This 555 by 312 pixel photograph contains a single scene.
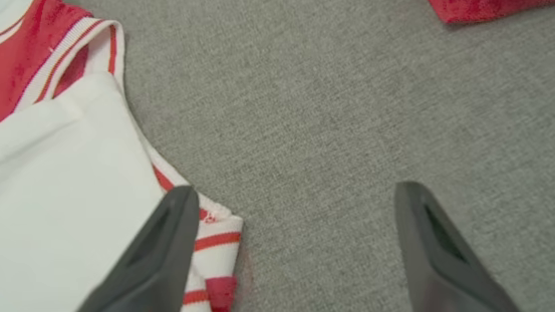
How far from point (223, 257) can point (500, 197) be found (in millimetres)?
87

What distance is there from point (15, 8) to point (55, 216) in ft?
0.49

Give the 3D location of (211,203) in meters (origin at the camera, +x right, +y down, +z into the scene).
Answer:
(-0.024, 0.017, 0.175)

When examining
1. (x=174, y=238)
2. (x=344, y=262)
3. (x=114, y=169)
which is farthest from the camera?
(x=114, y=169)

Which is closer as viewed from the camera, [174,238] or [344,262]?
[174,238]

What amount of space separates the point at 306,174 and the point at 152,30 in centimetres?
12.1

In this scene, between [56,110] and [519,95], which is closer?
[519,95]

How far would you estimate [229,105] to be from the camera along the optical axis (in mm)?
197

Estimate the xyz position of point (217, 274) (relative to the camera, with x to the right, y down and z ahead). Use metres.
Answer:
(-0.019, 0.037, 0.153)

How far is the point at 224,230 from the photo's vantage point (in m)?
0.16

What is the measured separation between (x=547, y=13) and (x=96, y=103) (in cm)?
18.0

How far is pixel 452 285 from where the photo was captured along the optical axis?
0.08m

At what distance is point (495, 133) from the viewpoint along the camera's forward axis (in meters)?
0.16

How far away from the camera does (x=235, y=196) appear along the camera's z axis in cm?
17.4

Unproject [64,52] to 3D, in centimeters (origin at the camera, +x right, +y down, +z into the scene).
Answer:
(-10.3, -5.0, 23.7)

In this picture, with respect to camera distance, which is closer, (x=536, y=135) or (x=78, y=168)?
(x=536, y=135)

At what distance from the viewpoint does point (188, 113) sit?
0.664ft

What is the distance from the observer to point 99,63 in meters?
0.23

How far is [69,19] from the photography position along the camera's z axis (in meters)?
0.25

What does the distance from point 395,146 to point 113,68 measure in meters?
0.14

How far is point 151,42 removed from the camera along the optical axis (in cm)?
23.6

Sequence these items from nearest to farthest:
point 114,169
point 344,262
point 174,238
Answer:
point 174,238 < point 344,262 < point 114,169

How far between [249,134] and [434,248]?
0.11 meters
